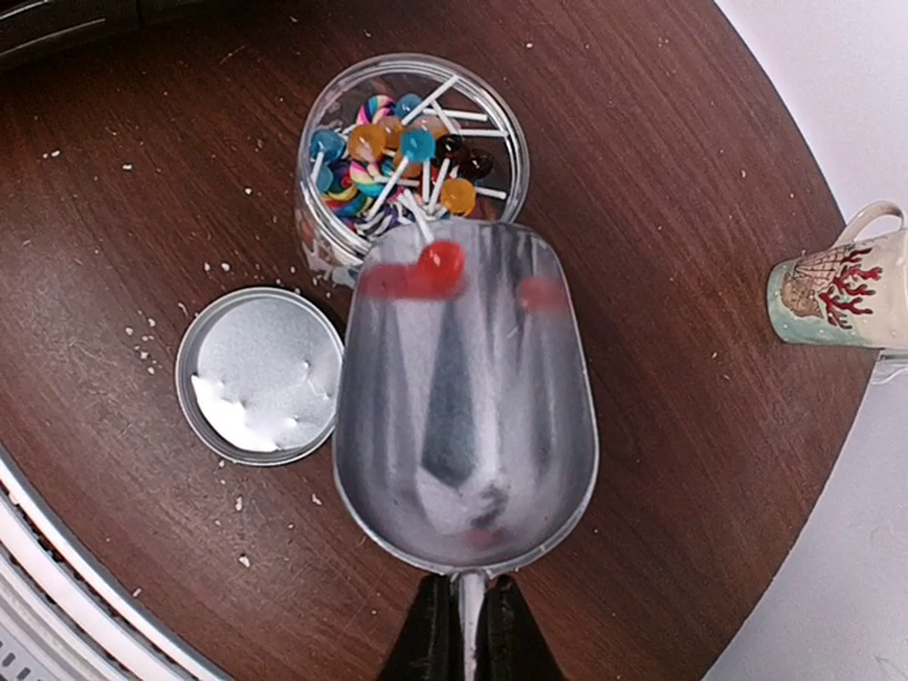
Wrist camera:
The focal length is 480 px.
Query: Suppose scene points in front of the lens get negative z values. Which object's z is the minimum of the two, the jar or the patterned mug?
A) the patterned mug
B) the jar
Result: A
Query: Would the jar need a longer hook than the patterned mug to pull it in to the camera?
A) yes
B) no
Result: B
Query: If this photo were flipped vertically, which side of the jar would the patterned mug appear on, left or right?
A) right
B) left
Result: A
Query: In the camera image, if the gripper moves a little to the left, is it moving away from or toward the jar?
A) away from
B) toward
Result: B
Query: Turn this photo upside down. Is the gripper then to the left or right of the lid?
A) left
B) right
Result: A
